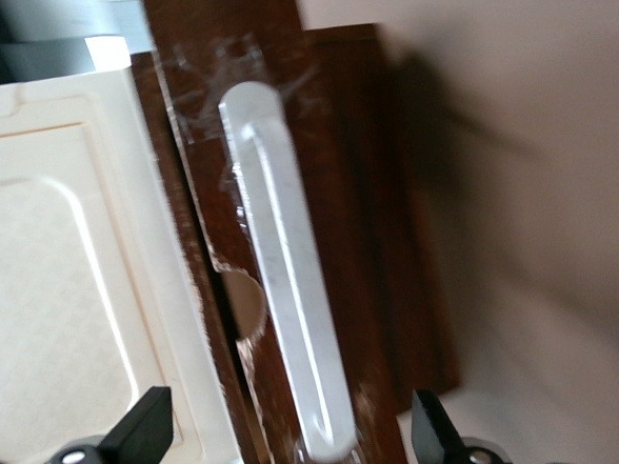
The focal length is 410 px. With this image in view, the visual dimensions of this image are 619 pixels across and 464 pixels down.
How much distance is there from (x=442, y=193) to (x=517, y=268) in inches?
3.48

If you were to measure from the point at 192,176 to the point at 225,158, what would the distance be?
22 mm

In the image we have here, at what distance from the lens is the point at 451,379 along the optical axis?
38.8 cm

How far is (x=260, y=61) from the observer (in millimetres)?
195

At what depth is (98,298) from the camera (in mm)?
318

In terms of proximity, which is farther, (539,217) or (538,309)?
(538,309)

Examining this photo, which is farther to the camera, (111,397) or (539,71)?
(111,397)

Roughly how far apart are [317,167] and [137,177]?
0.184 meters

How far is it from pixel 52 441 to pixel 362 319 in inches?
10.80

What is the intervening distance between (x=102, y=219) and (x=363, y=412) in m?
0.239

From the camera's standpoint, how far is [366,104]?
0.354 metres

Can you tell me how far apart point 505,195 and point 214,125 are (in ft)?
0.619

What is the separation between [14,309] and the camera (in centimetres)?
30.5

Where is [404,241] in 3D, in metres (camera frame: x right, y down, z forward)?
(0.086, 0.009, 0.367)

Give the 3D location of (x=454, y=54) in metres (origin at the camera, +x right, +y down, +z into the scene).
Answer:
(0.098, -0.120, 0.276)

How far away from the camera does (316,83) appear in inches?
7.88

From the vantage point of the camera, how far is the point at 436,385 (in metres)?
0.382

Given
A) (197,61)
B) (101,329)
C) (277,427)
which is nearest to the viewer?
(197,61)

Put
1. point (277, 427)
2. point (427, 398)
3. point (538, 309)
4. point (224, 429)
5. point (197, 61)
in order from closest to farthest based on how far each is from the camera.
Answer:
point (427, 398) < point (197, 61) < point (277, 427) < point (538, 309) < point (224, 429)

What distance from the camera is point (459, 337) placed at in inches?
14.57

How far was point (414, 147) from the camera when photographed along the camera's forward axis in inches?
13.92

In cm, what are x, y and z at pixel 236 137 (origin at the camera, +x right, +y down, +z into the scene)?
(-3.3, -4.3, 18.8)
